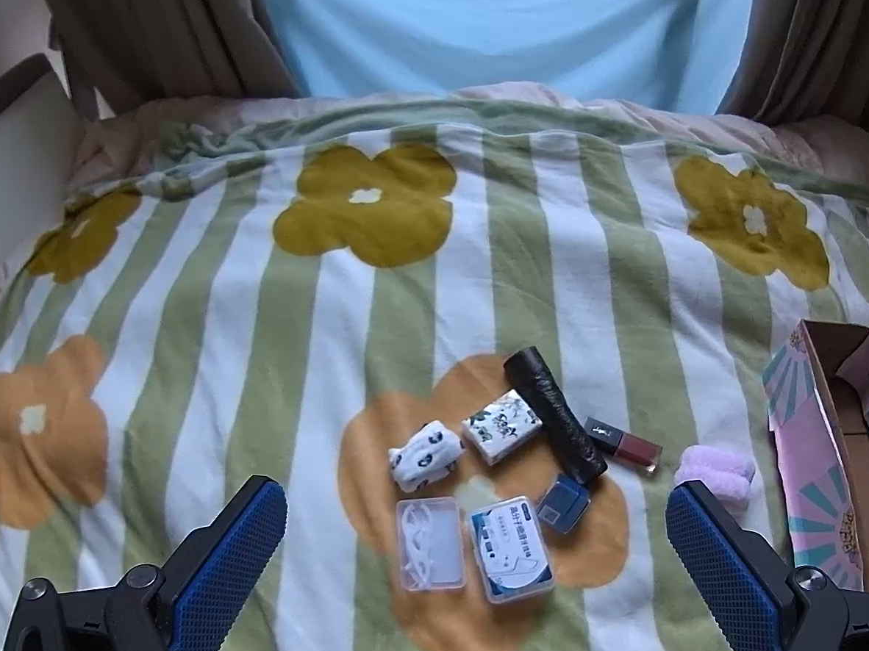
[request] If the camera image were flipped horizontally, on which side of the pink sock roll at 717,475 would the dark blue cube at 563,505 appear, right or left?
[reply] Right
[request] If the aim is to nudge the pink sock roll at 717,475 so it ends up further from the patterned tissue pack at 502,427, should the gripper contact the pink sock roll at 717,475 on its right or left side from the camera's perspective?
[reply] Left
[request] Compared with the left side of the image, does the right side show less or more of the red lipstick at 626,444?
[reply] More
